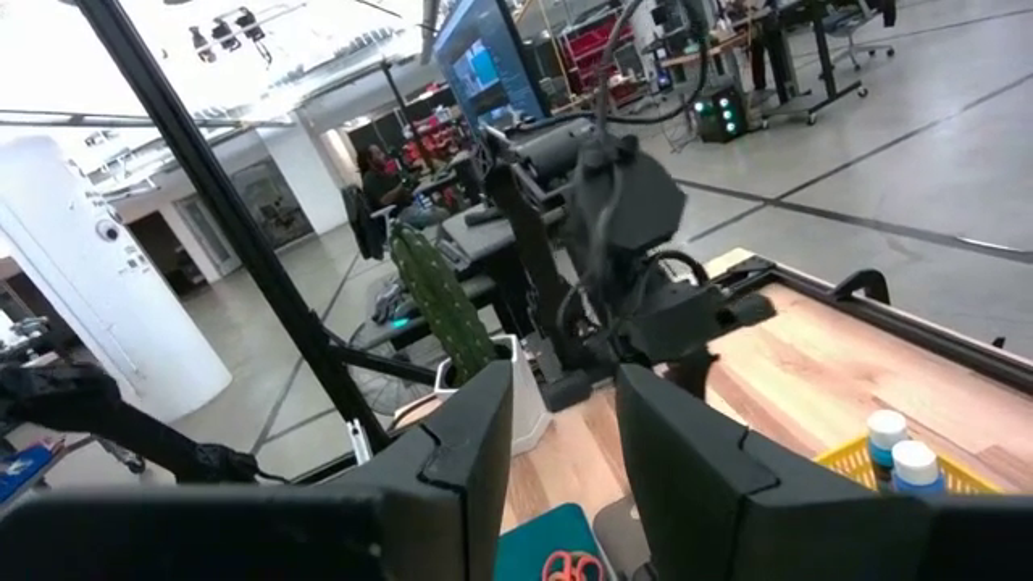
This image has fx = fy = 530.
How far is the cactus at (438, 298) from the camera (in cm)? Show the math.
True size ≈ 6.2 cm
Endpoints: (419, 308), (460, 288)
Size in pixels = √((460 − 419)² + (308 − 288)²) = 46 px
Distance from the camera = focal length × true size / size in pixels = 530 × 6.2 / 46 = 71.4 cm
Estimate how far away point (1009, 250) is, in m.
2.089
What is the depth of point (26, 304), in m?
4.103
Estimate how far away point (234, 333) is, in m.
5.267
